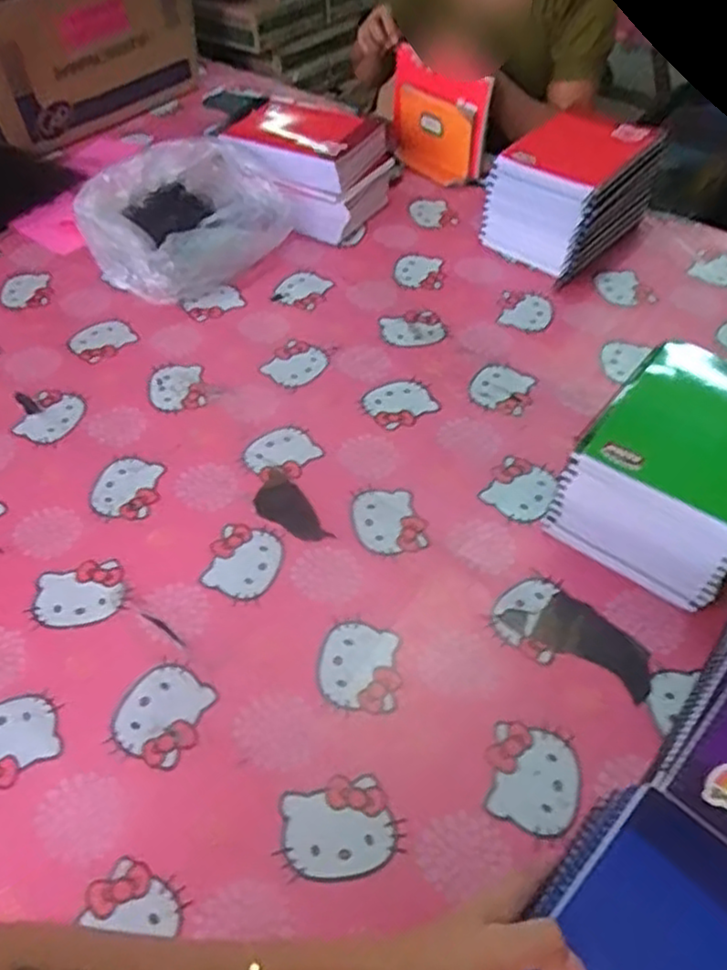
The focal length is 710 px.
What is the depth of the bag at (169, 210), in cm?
99.1
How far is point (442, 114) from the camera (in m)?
1.123
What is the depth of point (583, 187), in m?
0.914
